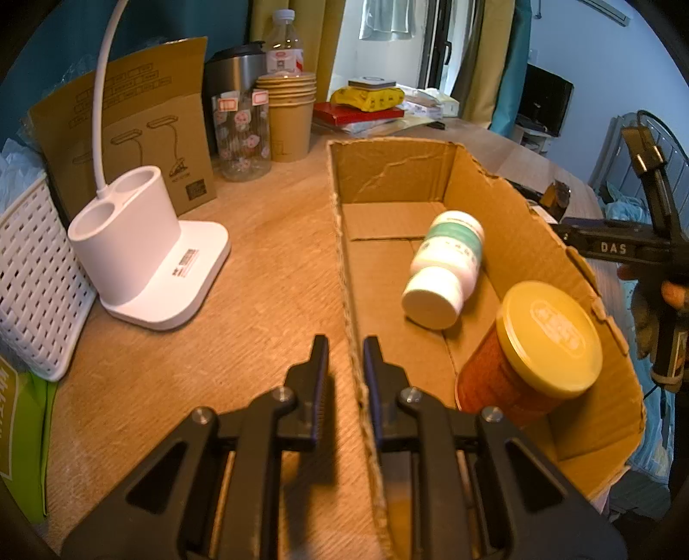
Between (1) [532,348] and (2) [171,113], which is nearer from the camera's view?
(1) [532,348]

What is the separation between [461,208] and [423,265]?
10.7 cm

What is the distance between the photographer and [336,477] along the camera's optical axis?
9.9cm

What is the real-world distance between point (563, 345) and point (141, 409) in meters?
0.209

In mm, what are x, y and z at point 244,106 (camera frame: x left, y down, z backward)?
(99, -174, -212)

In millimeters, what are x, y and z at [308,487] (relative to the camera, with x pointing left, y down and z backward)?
(16, 97, -94)

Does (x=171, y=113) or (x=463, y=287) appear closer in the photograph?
(x=463, y=287)

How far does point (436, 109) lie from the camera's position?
507mm

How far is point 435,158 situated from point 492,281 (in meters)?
0.121

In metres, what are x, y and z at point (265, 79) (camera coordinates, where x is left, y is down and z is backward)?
(0.088, -0.227, -0.227)

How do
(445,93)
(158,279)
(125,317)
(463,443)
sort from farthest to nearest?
1. (445,93)
2. (158,279)
3. (125,317)
4. (463,443)

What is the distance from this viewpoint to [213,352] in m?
0.138

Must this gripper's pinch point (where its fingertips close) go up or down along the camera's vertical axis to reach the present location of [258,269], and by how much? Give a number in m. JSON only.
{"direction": "up", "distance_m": 0.042}

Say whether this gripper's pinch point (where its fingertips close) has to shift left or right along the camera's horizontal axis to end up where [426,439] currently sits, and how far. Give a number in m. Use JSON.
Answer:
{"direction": "right", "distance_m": 0.023}

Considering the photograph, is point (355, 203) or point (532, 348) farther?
point (355, 203)

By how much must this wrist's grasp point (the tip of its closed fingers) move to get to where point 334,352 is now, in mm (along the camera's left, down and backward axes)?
(5, 7, -15)

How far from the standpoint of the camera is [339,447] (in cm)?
11.0

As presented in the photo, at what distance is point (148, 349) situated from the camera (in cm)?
13.1

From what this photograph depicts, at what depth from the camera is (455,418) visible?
71mm

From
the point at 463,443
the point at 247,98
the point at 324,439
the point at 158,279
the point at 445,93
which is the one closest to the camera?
the point at 463,443

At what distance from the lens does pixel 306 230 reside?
218 mm

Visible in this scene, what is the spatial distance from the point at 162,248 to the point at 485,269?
9.82 inches

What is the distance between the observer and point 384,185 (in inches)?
9.12

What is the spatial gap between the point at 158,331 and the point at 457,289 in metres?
0.185

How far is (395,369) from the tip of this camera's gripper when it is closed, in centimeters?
4.1

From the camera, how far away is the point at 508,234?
0.517 feet

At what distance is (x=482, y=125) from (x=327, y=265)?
1.187m
